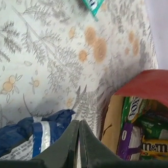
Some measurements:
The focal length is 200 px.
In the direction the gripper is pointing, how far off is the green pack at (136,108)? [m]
0.225
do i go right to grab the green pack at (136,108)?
yes
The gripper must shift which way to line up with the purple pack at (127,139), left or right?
right
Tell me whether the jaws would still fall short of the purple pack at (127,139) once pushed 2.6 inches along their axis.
yes
